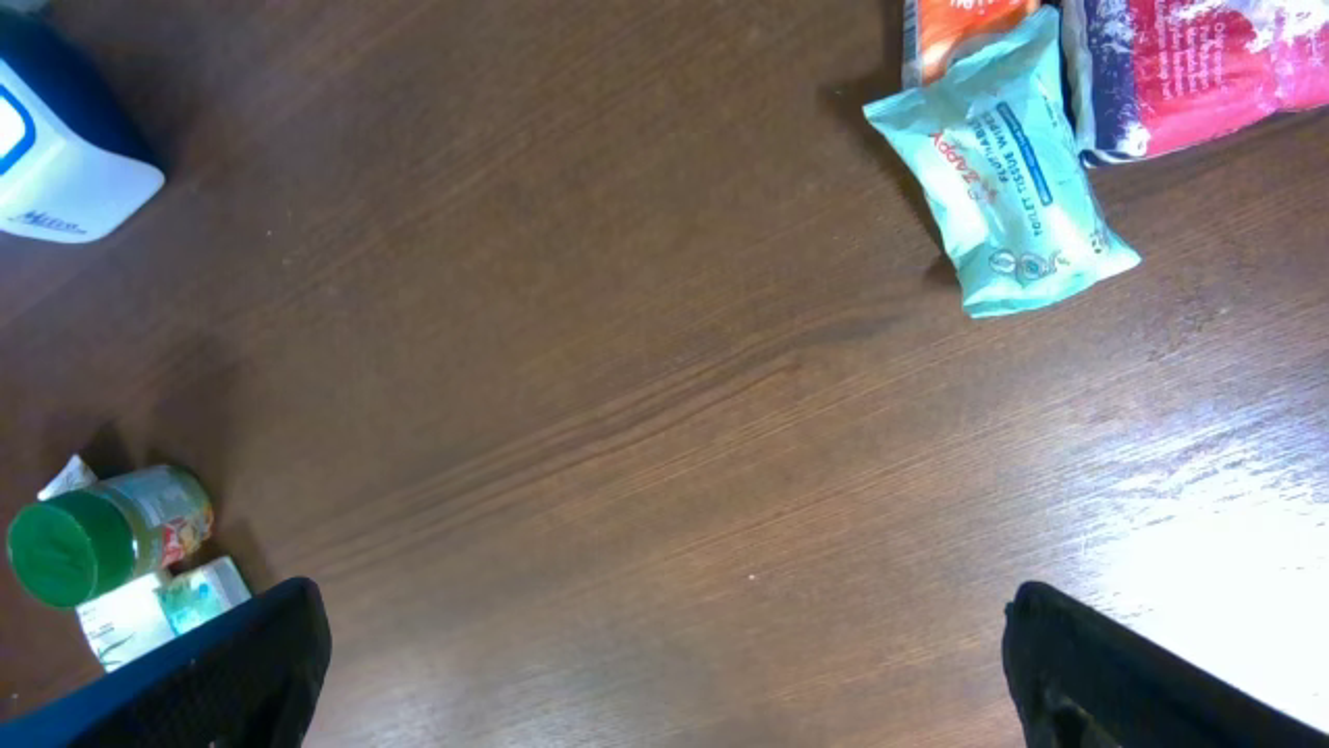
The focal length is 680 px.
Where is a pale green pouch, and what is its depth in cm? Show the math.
Location: (977, 127)
Opposite edges: (959, 60), (1076, 292)
Size in the image = √((1076 − 959)² + (292 − 60)²) = 260 px
True size ≈ 11.5 cm
Depth = focal length × true size / size in the image = 680 × 11.5 / 260 = 30.1 cm
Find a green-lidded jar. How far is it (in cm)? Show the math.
Location: (117, 528)
Opposite edges: (93, 485), (127, 580)
Size in the image = √((127 − 93)² + (580 − 485)²) = 101 px
True size ≈ 6.2 cm
Depth = focal length × true size / size in the image = 680 × 6.2 / 101 = 41.7 cm
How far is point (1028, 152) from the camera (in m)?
0.283
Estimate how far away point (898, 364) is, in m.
0.354
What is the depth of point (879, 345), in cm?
35.5
